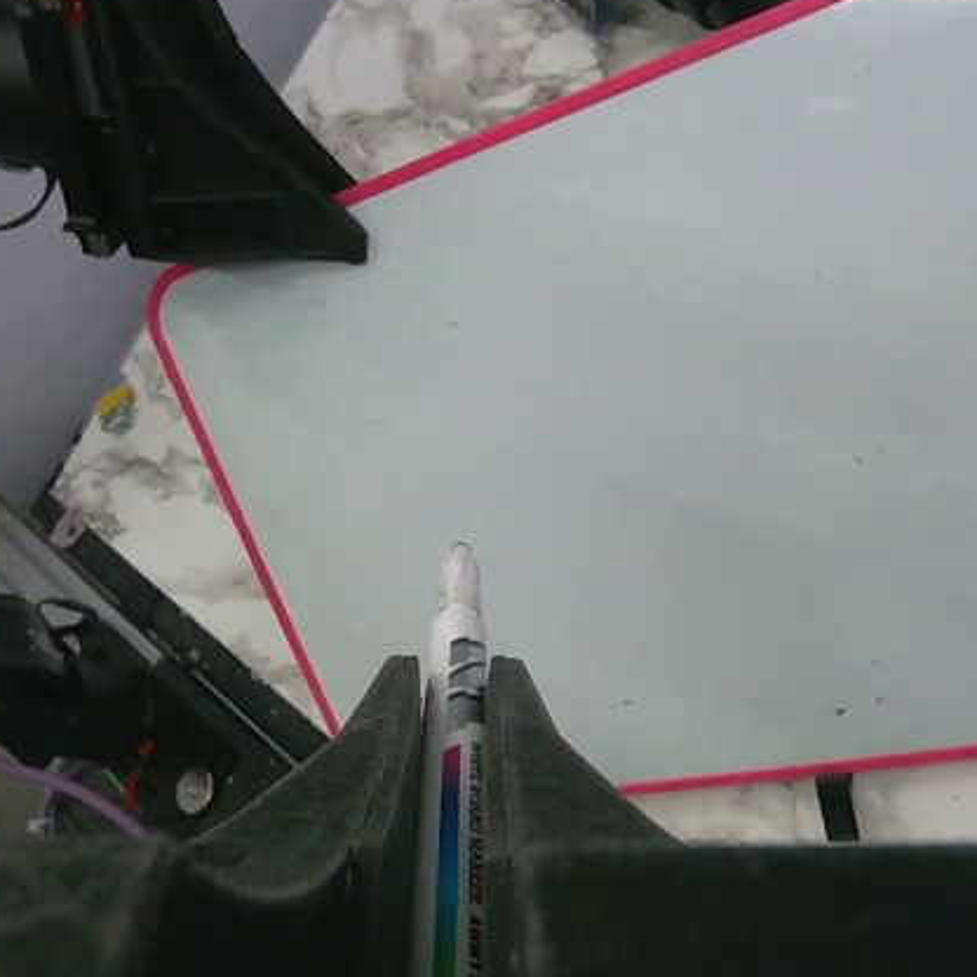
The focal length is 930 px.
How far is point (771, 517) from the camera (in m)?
0.347
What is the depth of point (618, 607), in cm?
37.9
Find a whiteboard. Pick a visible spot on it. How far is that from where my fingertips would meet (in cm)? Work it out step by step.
Where the fingertips would meet: at (464, 674), depth: about 14.9 cm
Whiteboard: at (738, 341), depth: about 32.0 cm
Ahead = object depth - fingertip depth = 32.0 - 14.9 = 17.1 cm
Right of the fingertips: about 8.8 cm
Down from the fingertips: about -9.3 cm
Total distance = sqrt(ahead^2 + right^2 + down^2) = sqrt(17.1^2 + 8.8^2 + (-9.3)^2) = 21.4 cm
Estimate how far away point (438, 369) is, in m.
0.357
